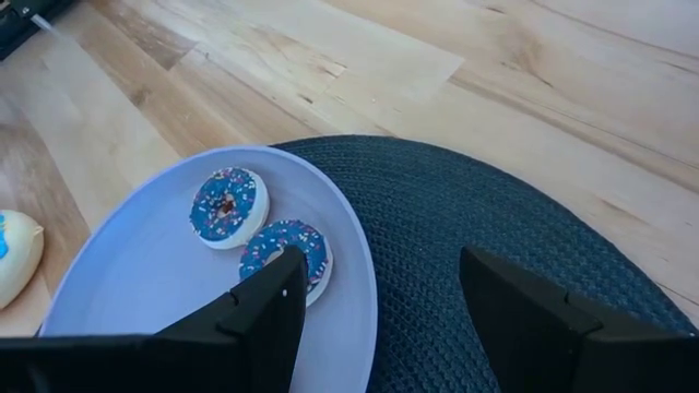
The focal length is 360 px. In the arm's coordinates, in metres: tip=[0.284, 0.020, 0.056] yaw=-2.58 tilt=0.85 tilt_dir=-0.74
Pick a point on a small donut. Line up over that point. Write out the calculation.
Small donut: pixel (232, 198)
Where the gripper would land: (416, 298)
Error right in the image ≈ -0.097 m
Error up in the image ≈ 0.058 m
Image right, in the arm's axes = (cos(yaw), sin(yaw)) = (cos(-2.58), sin(-2.58)) = (-0.846, -0.533)
Image up, in the arm's axes = (-sin(yaw), cos(yaw)) = (0.533, -0.846)
Move = error right * image right + error up * image up = -0.097 * (-0.846, -0.533) + 0.058 * (0.533, -0.846) = (0.113, 0.003) m
New position = tip + move = (0.284, 0.020) + (0.113, 0.003) = (0.397, 0.023) m
Length of the move = sqrt(0.113^2 + 0.003^2) = 0.113 m
Lined up already (within 0.02 m)? 0.113 >= 0.02, so no
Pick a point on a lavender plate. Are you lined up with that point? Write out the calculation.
Lavender plate: pixel (146, 274)
Where the gripper would land: (416, 298)
Error right in the image ≈ -0.163 m
Error up in the image ≈ 0.022 m
Image right, in the arm's axes = (cos(yaw), sin(yaw)) = (cos(-2.58), sin(-2.58)) = (-0.846, -0.533)
Image up, in the arm's axes = (-sin(yaw), cos(yaw)) = (0.533, -0.846)
Move = error right * image right + error up * image up = -0.163 * (-0.846, -0.533) + 0.022 * (0.533, -0.846) = (0.150, 0.068) m
New position = tip + move = (0.284, 0.020) + (0.150, 0.068) = (0.434, 0.088) m
Length of the move = sqrt(0.150^2 + 0.068^2) = 0.165 m
Lined up (within 0.02 m)? 0.165 >= 0.02, so no
